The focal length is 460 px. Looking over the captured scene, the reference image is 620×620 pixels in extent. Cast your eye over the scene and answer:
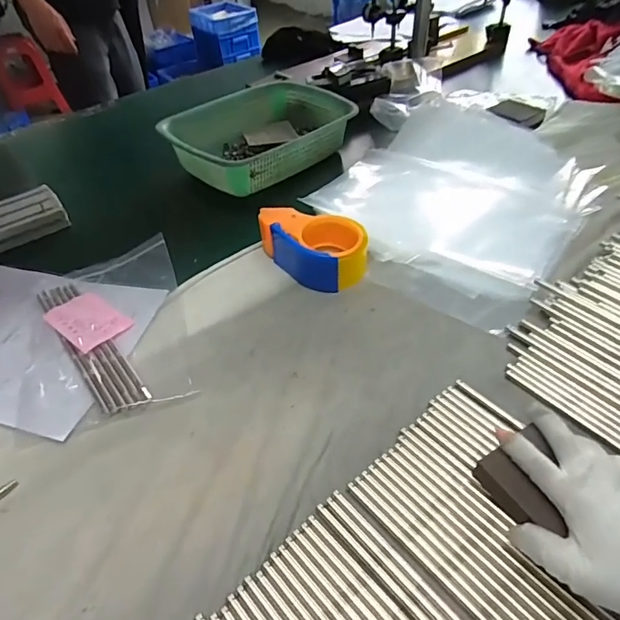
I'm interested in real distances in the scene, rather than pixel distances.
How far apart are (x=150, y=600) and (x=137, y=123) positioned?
1074 millimetres

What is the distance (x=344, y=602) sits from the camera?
1.074 ft

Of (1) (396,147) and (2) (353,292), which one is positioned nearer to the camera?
(2) (353,292)

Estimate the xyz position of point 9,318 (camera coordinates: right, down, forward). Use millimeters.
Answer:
(-382, 11, 584)

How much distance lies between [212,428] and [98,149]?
92.7 cm

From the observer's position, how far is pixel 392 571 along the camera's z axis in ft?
1.11

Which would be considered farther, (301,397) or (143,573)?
(301,397)

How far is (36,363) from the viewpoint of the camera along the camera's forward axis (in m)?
0.51

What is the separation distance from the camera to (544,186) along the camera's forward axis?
27.58 inches

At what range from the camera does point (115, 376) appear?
0.48 metres

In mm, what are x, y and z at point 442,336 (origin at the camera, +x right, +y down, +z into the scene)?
(144, 29, 500)

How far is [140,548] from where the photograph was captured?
0.37m

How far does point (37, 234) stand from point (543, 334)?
0.71 meters

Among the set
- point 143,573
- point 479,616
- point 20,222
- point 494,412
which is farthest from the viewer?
point 20,222

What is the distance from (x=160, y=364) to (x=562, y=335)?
428 mm

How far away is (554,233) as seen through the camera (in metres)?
0.61

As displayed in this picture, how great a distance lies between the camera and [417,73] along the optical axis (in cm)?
98.9

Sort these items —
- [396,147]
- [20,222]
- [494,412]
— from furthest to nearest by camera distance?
[396,147], [20,222], [494,412]

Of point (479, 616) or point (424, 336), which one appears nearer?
point (479, 616)

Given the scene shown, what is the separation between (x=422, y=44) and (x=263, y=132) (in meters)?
0.45

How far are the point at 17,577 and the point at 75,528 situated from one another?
1.94 inches

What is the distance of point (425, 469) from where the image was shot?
0.39 meters

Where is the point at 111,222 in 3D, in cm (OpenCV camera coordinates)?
(-50.2, -22.2, 116.3)
